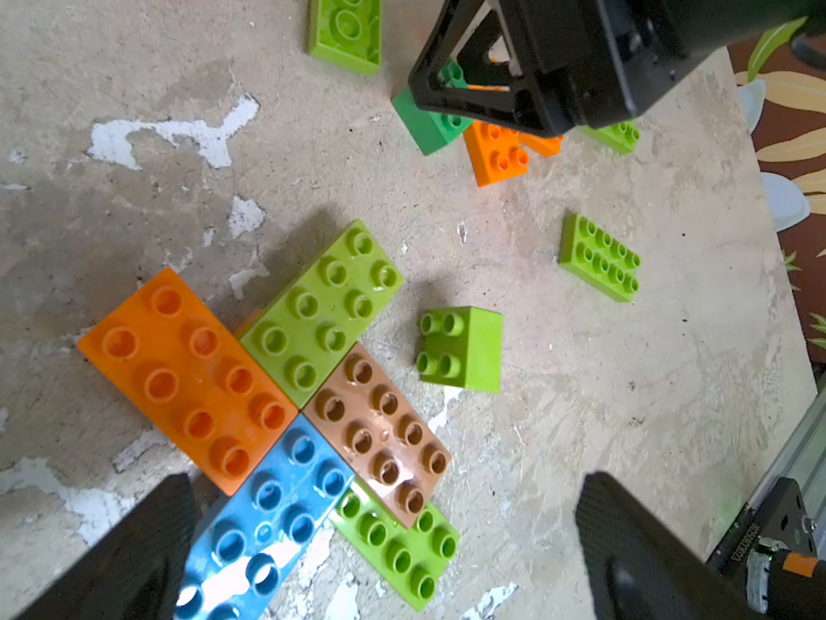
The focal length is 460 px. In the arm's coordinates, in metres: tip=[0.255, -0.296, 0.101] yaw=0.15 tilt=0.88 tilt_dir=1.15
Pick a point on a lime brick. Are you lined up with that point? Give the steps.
Lime brick: at (324, 310)
Where the gripper would land, going straight down: (280, 447)
Error right in the picture ≈ 0.014 m
Error up in the picture ≈ 0.043 m
Picture right, in the arm's axes = (cos(yaw), sin(yaw)) = (cos(0.15), sin(0.15)) = (0.989, 0.149)
Picture up, in the arm's axes = (-sin(yaw), cos(yaw)) = (-0.149, 0.989)
Move = error right · picture right + error up · picture up = 0.014 · (0.989, 0.149) + 0.043 · (-0.149, 0.989) = (0.007, 0.045) m
New position = tip + move = (0.255, -0.296) + (0.007, 0.045) = (0.262, -0.251) m
Distance to move = √(0.007² + 0.045²) = 0.046 m
Lined up (within 0.02 m)? 0.046 ≥ 0.02, so no
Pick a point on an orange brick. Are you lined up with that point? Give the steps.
Orange brick: at (162, 346)
Where the gripper would land, going straight down: (280, 447)
Error right in the picture ≈ -0.039 m
Error up in the picture ≈ 0.031 m
Picture right, in the arm's axes = (cos(yaw), sin(yaw)) = (cos(0.15), sin(0.15)) = (0.989, 0.149)
Picture up, in the arm's axes = (-sin(yaw), cos(yaw)) = (-0.149, 0.989)
Move = error right · picture right + error up · picture up = -0.039 · (0.989, 0.149) + 0.031 · (-0.149, 0.989) = (-0.043, 0.025) m
New position = tip + move = (0.255, -0.296) + (-0.043, 0.025) = (0.212, -0.271) m
Distance to move = √((-0.043)² + 0.025²) = 0.050 m
Lined up (within 0.02 m)? 0.050 ≥ 0.02, so no
